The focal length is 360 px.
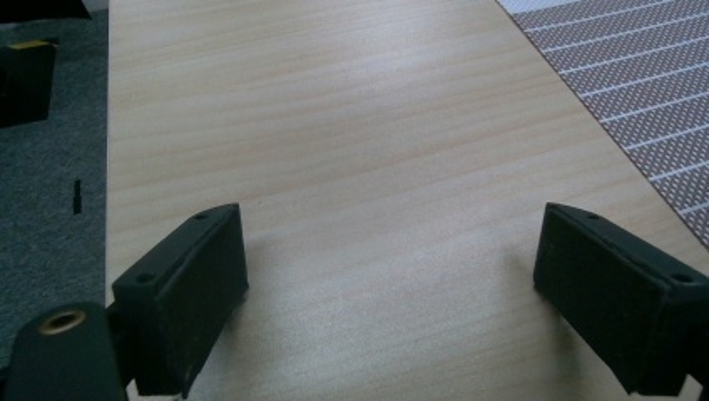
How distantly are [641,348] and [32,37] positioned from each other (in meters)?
1.60

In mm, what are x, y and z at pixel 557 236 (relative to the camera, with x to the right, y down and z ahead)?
(45, 8, 81)

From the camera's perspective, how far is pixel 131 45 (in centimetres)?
14.9

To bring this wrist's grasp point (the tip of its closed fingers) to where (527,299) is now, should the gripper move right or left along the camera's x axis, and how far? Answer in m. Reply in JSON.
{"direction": "right", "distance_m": 0.038}

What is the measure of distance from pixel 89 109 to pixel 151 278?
3.960ft

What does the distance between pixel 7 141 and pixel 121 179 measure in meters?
1.19

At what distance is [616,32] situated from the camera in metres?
0.15

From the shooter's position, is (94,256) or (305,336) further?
(94,256)

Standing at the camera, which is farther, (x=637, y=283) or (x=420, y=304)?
(x=420, y=304)

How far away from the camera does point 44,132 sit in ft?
3.16

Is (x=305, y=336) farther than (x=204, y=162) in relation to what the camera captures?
No

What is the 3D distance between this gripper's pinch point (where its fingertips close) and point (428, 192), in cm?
1.7

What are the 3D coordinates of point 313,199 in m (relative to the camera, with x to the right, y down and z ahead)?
(-0.013, 0.000, 0.114)

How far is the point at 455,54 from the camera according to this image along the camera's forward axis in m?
0.15

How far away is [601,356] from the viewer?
0.07 metres

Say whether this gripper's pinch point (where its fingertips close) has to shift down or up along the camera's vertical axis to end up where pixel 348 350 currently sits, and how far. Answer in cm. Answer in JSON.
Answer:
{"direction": "down", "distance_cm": 3.1}

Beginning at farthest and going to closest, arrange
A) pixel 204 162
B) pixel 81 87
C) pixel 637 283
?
pixel 81 87, pixel 204 162, pixel 637 283

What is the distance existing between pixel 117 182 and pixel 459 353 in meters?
0.12

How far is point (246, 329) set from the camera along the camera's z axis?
9.5 cm

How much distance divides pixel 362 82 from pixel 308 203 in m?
0.06

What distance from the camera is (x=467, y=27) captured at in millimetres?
154

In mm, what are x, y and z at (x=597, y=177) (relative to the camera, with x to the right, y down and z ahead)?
(79, -7, 117)

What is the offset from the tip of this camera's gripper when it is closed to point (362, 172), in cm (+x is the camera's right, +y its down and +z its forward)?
(-0.7, -1.6, 0.5)

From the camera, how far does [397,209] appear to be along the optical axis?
0.11 m

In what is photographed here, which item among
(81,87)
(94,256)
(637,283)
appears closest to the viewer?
(637,283)

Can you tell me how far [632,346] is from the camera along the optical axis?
0.203 ft
